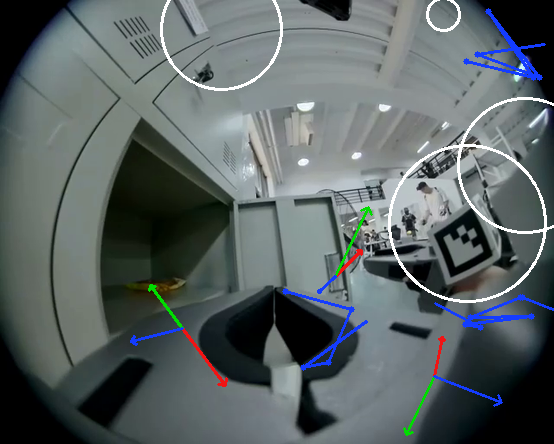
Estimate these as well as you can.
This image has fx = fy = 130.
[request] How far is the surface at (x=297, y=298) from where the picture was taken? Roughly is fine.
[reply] about 8 cm
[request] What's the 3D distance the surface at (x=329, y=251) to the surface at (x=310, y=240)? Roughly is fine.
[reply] about 5 cm
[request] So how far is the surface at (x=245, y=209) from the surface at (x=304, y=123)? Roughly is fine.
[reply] about 503 cm
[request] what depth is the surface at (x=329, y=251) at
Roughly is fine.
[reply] about 30 cm
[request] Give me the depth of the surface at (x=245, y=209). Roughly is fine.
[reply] about 32 cm
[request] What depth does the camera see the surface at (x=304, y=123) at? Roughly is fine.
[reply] about 388 cm
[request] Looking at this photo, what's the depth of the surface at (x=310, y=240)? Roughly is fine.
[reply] about 31 cm
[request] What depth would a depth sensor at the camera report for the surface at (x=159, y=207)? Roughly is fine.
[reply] about 29 cm
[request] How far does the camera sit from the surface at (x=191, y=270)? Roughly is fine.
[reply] about 33 cm
